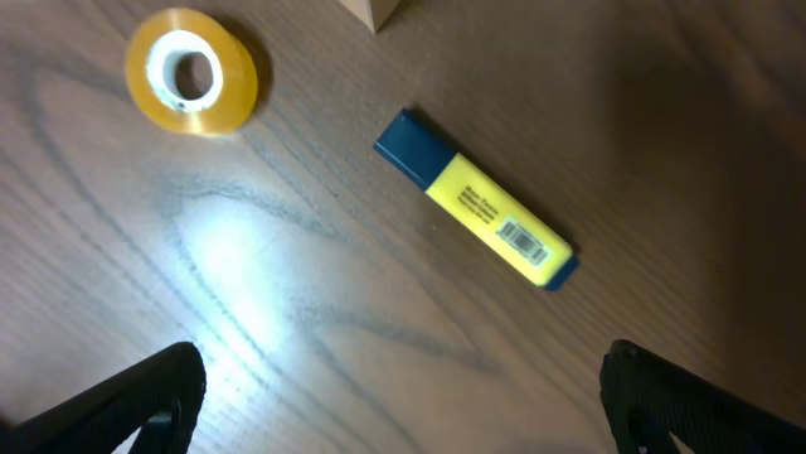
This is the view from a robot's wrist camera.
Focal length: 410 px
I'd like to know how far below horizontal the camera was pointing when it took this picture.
83 degrees
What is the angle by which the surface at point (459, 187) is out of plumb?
88 degrees
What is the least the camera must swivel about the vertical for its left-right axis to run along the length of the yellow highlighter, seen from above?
40 degrees
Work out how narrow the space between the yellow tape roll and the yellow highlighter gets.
0.063 m
